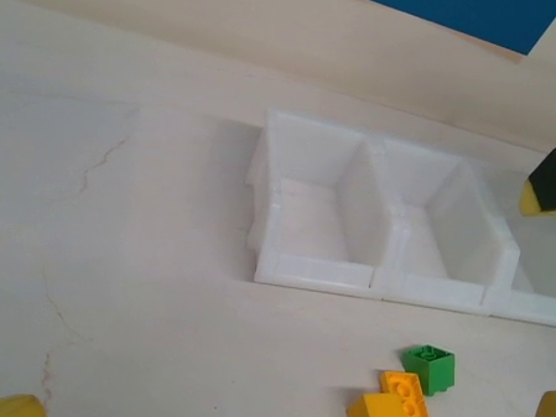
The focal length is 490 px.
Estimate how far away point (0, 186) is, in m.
0.41
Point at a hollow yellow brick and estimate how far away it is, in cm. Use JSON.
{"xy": [375, 415], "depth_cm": 35.3}
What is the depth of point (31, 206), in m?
0.41
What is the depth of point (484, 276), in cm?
47.5
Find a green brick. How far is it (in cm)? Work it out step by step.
Position in the image: (431, 363)
Edges: (423, 346), (438, 392)
Apparent size = √((438 - 423)² + (392 - 346)²) = 48 px
Physical size ≈ 4.0 cm
Distance = focal length · physical size / apparent size = 490 · 4.0 / 48 = 40.8 cm
